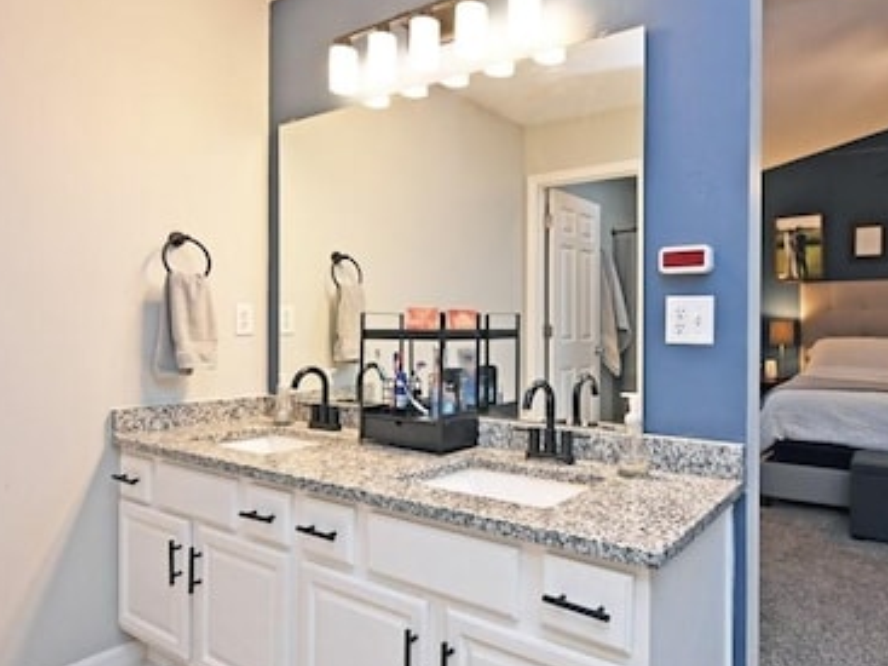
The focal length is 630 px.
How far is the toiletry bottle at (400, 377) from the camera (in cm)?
211.3
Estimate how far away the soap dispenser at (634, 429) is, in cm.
165.5
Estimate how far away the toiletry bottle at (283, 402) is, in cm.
245.7
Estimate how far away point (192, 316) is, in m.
2.188
